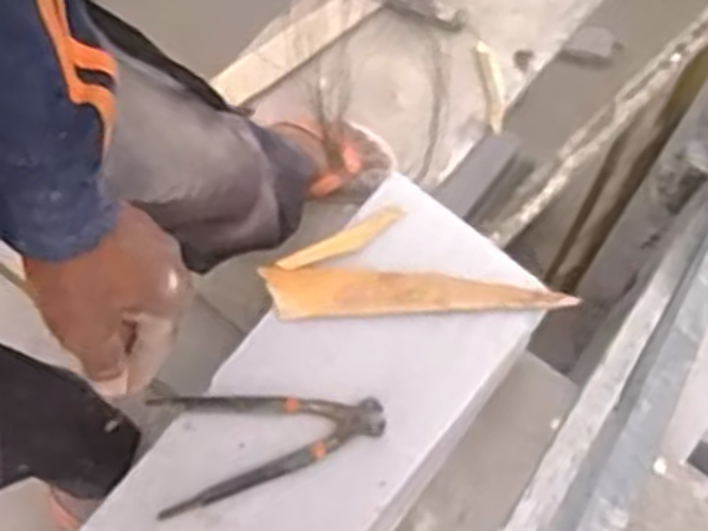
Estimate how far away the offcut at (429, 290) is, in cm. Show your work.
Opposite edges: (271, 311), (577, 298)
Real size: about 28.7 cm
Size in the image = sqrt((577 - 271)^2 + (311 - 298)^2) = 306 px
Focal length: about 1050 px
Distance from the camera = focal length * real size / size in the image = 1050 * 28.7 / 306 = 98.5 cm
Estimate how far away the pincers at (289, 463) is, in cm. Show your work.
Opposite edges: (158, 518), (381, 403)
Real size: about 22.7 cm
Size in the image = sqrt((381 - 158)^2 + (518 - 403)^2) = 251 px
Distance from the camera = focal length * real size / size in the image = 1050 * 22.7 / 251 = 95.0 cm
